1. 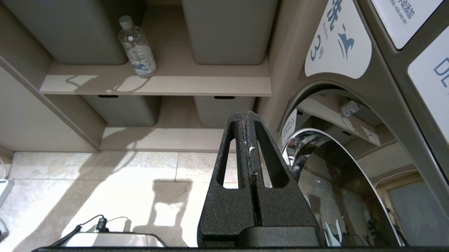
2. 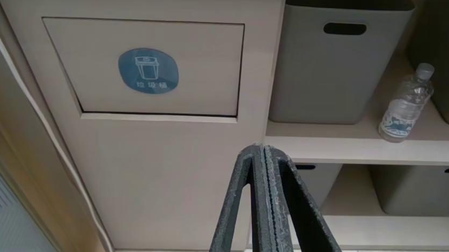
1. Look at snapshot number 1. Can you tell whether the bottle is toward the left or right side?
Left
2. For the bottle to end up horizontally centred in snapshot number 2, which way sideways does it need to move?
Left
